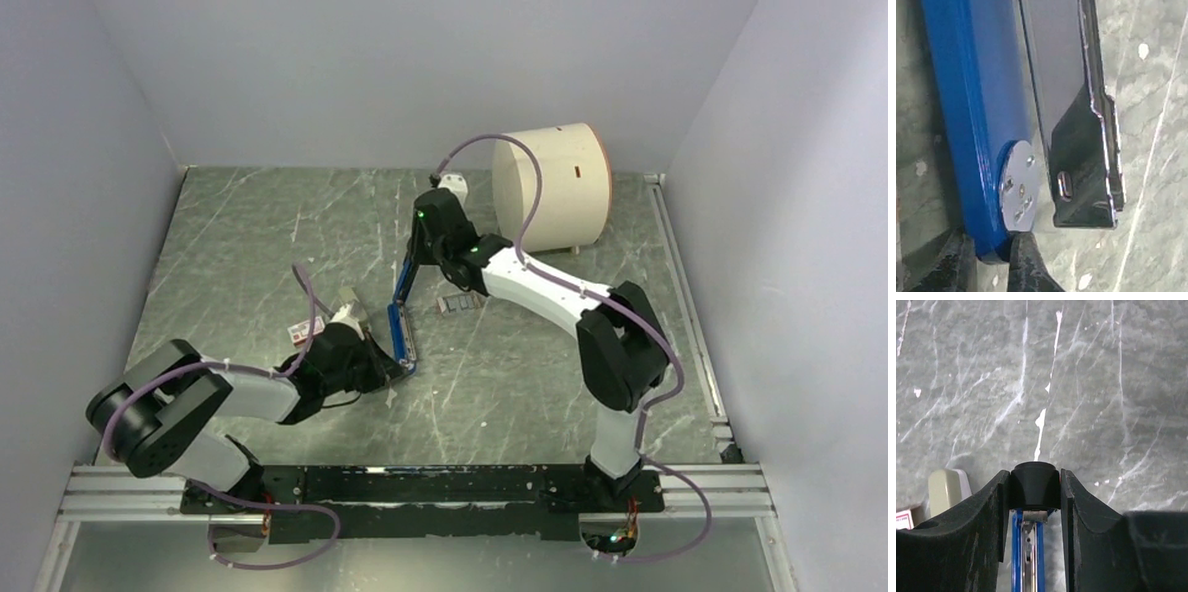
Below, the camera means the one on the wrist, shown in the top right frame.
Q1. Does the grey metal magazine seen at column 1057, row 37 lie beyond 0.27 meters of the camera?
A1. no

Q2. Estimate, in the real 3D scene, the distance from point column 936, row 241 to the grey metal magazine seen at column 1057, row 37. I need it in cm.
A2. Somewhere around 6.5 centimeters.

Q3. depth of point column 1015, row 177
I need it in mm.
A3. 141 millimeters or so.

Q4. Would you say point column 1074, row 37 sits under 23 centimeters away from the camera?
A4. yes

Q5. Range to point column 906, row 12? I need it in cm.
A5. Point column 906, row 12 sits about 12.6 centimeters away.

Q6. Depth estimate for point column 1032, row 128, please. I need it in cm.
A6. 16.3 centimeters or so.

